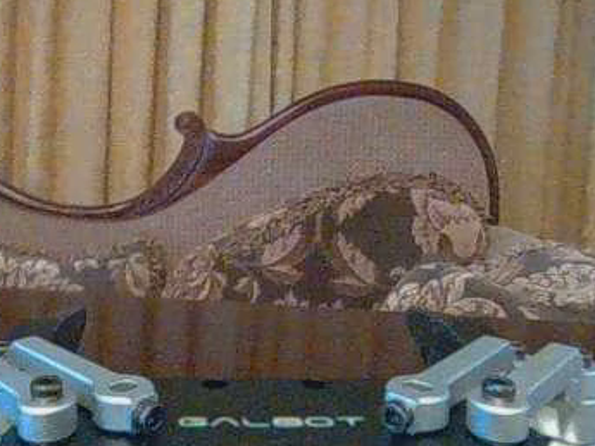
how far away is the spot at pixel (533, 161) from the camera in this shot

About 2.38 m

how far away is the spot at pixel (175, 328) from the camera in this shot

About 0.51 m

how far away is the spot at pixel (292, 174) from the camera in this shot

About 1.70 m

